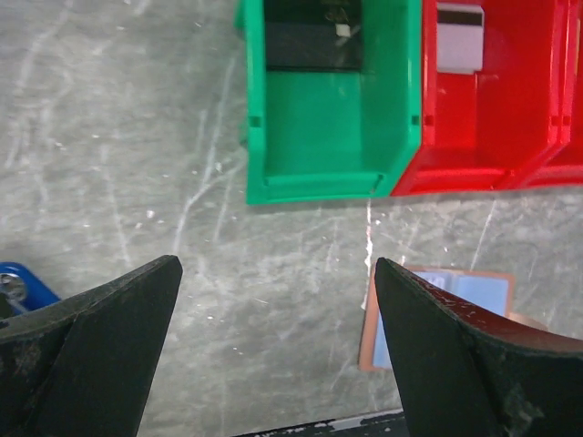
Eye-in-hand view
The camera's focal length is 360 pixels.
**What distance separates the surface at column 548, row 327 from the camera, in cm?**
The camera is 40.1 centimeters from the surface at column 548, row 327.

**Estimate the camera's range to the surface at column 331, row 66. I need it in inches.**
11.8 inches or so.

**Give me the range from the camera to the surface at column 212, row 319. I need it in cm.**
31.2 centimeters or so.

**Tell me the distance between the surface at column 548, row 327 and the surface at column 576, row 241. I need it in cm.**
Estimated: 10.1 centimeters.

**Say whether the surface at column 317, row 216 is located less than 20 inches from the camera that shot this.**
yes

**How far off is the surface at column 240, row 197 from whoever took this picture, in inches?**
Somewhere near 12.0 inches.

